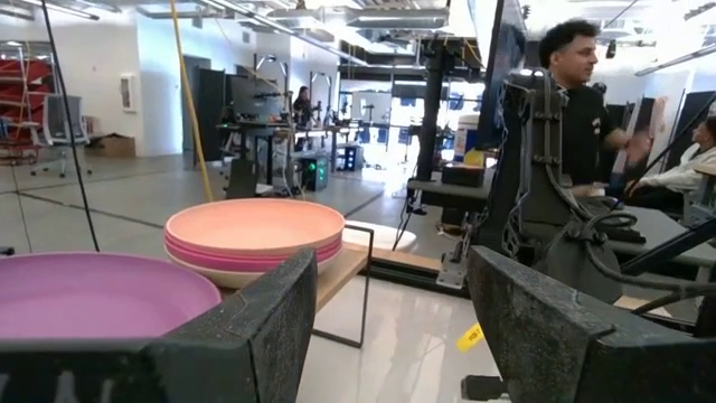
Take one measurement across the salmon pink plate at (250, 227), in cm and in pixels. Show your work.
Actual span ≈ 19.0 cm
Opposite edges: (166, 227), (342, 227)
Apparent span = 342 − 166 = 176 px
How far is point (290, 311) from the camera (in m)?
0.078
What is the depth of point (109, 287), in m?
0.312
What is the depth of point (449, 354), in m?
0.523
